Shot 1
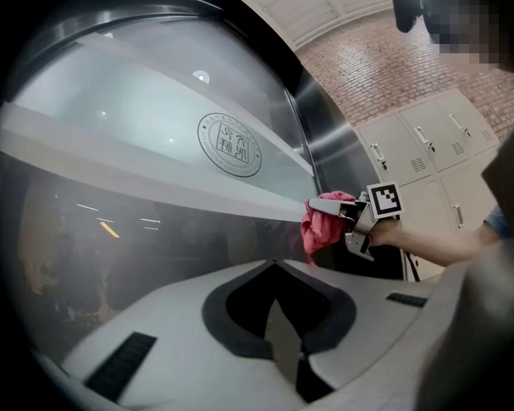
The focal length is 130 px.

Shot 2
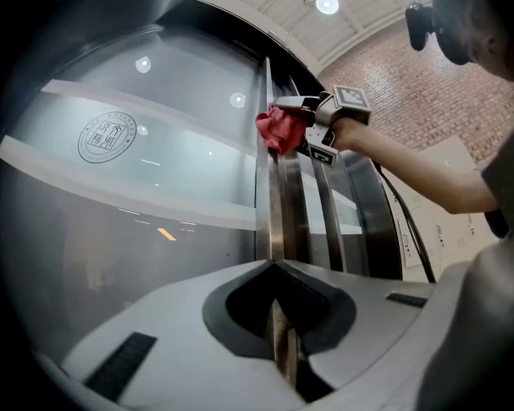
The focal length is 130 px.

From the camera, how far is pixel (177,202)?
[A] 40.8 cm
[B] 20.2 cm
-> [B]
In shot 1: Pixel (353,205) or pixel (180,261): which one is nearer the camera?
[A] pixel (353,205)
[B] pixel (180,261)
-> [B]
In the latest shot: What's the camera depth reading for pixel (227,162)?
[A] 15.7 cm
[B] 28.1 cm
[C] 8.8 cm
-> [B]
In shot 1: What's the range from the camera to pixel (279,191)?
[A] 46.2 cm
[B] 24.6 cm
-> [B]
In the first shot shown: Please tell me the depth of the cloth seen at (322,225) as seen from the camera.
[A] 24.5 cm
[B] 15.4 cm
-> [A]
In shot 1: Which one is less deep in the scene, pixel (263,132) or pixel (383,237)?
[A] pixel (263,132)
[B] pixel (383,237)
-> [B]
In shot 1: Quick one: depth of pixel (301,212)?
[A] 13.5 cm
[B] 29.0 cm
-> [B]
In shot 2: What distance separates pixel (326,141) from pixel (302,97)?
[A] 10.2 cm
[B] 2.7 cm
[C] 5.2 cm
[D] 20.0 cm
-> [A]
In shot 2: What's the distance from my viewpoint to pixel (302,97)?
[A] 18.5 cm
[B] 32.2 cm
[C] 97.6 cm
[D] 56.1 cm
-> [A]
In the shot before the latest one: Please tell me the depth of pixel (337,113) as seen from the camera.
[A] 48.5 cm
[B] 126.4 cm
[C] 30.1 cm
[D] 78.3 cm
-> [A]
